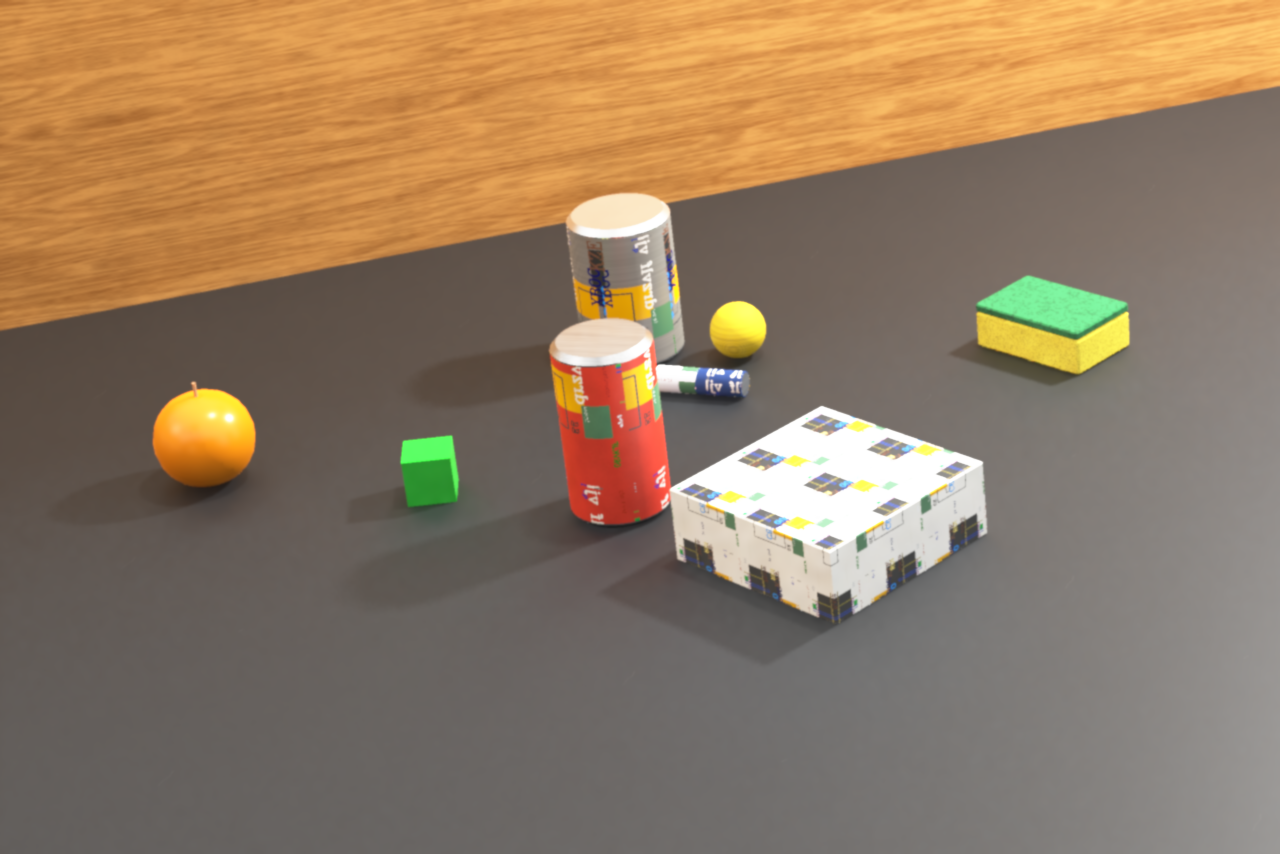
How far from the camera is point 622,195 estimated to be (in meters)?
2.137

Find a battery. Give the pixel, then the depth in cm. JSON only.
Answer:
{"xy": [703, 381], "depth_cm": 207.1}

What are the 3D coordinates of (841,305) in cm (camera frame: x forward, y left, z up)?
(219.2, -14.8, 8.9)

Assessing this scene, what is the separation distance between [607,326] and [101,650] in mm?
378

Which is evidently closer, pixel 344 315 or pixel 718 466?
pixel 718 466

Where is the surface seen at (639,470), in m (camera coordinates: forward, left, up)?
(1.903, 0.000, -0.028)

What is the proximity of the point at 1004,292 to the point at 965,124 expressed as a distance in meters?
0.399

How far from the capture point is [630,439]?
74.45 inches

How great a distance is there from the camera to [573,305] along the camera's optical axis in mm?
2245

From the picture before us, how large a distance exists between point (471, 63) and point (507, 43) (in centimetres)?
3.2

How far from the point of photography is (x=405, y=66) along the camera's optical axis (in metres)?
2.337

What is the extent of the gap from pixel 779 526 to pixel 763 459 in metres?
0.090

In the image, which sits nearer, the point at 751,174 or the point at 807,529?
the point at 807,529

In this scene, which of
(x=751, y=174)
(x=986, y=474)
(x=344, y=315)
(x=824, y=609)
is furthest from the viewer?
(x=751, y=174)

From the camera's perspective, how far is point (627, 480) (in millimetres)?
1902

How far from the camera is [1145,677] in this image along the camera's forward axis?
66.61 inches

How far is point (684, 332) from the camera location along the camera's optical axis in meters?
2.180

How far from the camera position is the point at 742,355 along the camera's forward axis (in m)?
2.118
